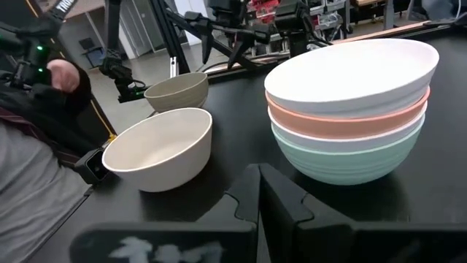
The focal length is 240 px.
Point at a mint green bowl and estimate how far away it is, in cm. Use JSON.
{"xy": [352, 168], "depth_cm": 20.5}
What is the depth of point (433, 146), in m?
0.28
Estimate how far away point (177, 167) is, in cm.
30.4
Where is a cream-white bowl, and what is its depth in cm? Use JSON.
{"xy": [156, 155], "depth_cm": 41.5}
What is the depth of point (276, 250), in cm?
7.5
